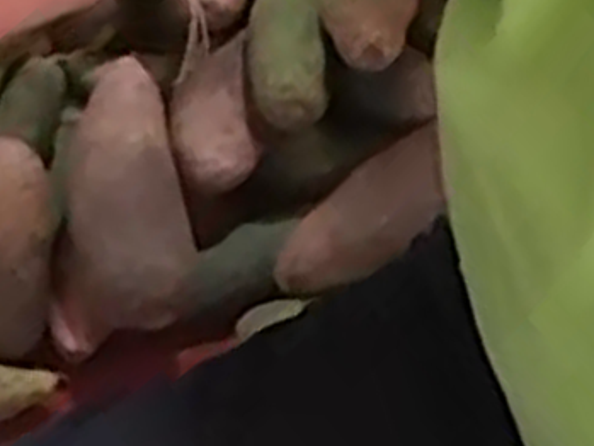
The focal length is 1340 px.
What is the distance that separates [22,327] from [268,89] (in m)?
0.224

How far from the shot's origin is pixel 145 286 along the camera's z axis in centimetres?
83.6

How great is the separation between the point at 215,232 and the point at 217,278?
71 millimetres

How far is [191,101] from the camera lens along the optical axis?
902mm

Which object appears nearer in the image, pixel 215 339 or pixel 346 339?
pixel 346 339

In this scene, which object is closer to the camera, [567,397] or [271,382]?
[567,397]

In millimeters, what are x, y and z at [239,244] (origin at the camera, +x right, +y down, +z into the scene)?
(-39, 14, 902)

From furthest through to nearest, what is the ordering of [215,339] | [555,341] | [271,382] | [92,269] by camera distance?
[215,339] > [92,269] > [271,382] > [555,341]

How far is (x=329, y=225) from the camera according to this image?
0.858 meters

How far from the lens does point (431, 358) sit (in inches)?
17.36

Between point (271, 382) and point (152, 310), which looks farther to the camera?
point (152, 310)

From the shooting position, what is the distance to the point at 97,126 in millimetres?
878

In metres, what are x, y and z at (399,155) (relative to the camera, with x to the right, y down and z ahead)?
(0.065, -0.043, 0.855)

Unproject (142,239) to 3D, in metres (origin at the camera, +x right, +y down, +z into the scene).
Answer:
(-0.098, 0.010, 0.840)

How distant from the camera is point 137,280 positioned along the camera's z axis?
83.4cm

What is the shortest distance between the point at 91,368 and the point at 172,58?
0.240m

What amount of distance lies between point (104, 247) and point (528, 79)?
0.554m

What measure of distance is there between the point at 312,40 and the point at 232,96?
7.2cm

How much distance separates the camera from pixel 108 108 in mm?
881

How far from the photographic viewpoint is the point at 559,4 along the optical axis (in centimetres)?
28.7

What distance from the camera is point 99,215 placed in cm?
82.4

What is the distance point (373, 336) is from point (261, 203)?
52.3 centimetres

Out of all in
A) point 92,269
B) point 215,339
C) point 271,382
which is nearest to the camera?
point 271,382
